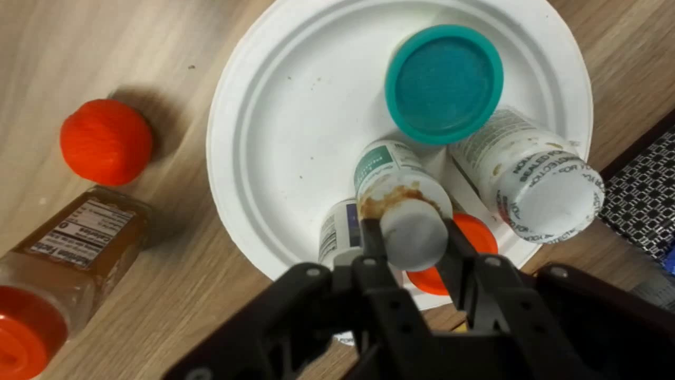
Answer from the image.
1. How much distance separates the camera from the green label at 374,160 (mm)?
Its depth is about 198 millimeters.
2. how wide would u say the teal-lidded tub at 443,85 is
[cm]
I'd say 5.1 centimeters.
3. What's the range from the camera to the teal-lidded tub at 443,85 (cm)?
16.9 centimeters from the camera.
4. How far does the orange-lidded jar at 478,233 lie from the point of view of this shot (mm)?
203 millimeters or so.
